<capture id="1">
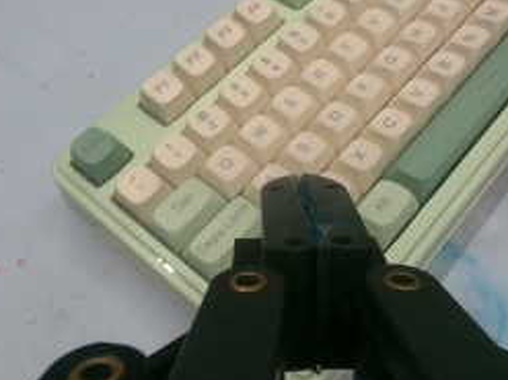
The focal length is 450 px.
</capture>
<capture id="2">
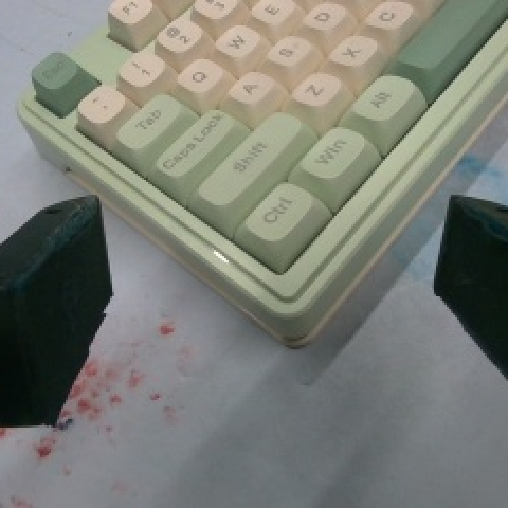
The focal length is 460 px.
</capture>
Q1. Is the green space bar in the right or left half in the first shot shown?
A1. right

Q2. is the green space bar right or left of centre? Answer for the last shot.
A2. right

